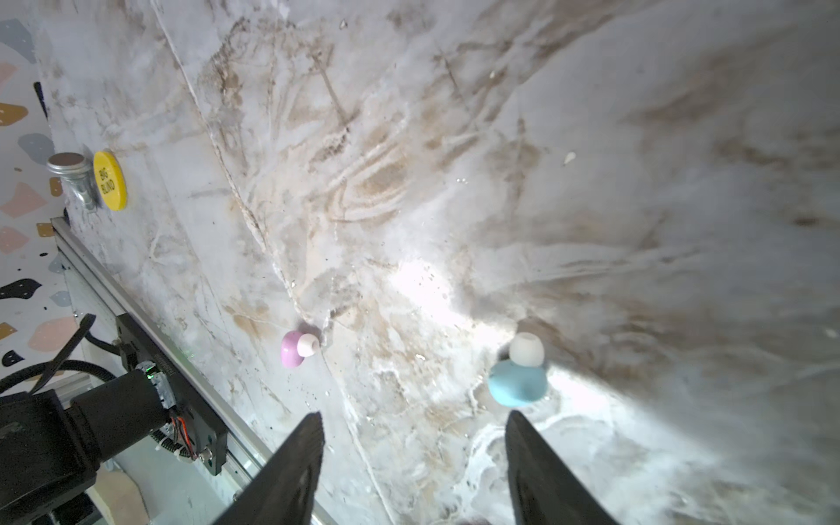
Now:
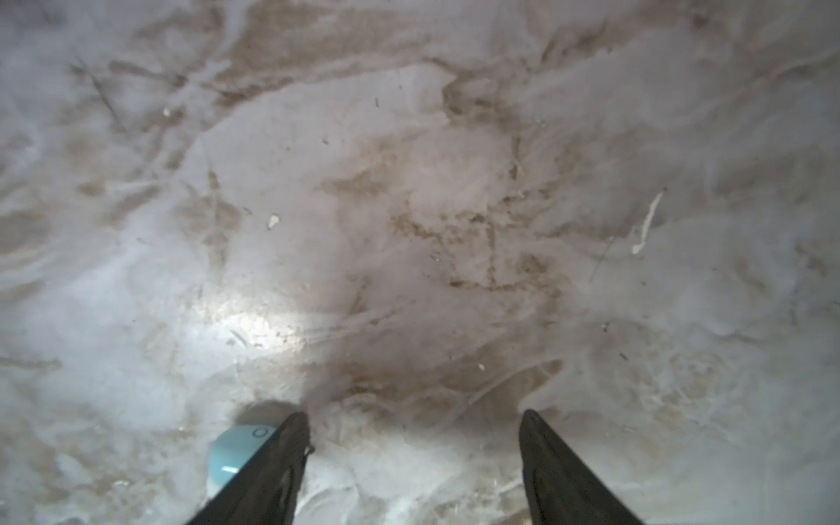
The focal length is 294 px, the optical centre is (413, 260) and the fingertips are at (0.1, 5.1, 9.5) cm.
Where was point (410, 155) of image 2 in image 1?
[757, 65]
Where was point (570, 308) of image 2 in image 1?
out of view
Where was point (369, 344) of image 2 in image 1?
[657, 283]
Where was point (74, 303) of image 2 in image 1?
[412, 226]
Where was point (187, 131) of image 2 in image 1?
[506, 87]
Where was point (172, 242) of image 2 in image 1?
[481, 180]
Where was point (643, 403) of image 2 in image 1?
out of view
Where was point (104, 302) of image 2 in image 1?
[429, 226]
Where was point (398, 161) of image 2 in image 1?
[738, 75]
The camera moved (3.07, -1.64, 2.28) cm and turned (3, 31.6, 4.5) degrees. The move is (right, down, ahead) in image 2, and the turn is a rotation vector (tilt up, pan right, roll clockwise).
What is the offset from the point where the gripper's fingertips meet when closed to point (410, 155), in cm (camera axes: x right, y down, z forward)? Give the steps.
Match in image 1: (757, 65)
Lens distortion: small
Corrected for the turn = (757, 65) rotated by (-3, -31.6, -4.5) degrees = (495, 129)
Disparity in x = 495 - 410 = 85 px
Pixels from centre = 495 - 413 = 82 px
Depth = (focal length * move right - pixels from centre * move ahead) / disparity = (294 * 3.07 - 82 * 2.28) / 85 = (902.58 - 186.96) / 85 = 715.62 / 85 = 8.4 cm
Right of the camera ≈ -0.1 cm
Down from the camera ≈ -2.8 cm
From the fingertips = (right, down, depth) - fingertips = (-0.1, -2.8, 8.4) - (0.1, 5.1, 9.5) = (-0.2, -7.9, -1.1) cm
If I closed now, would that point be between the fingertips? no
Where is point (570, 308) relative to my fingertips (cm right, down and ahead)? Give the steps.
Match in image 1: out of view, so can't triangulate
Depth ≈ 9.3 cm
Right of the camera = (x - centre x) * depth / focal length = (570 - 413) * 9.3 / 294 = 5.0 cm
Down from the camera = (y - centre y) * depth / focal length = (308 - 260) * 9.3 / 294 = 1.5 cm
From the fingertips = (right, down, depth) - fingertips = (5.0, 1.5, 9.3) - (0.1, 5.1, 9.5) = (4.9, -3.6, -0.2) cm
If I closed now, would that point be between the fingertips? no
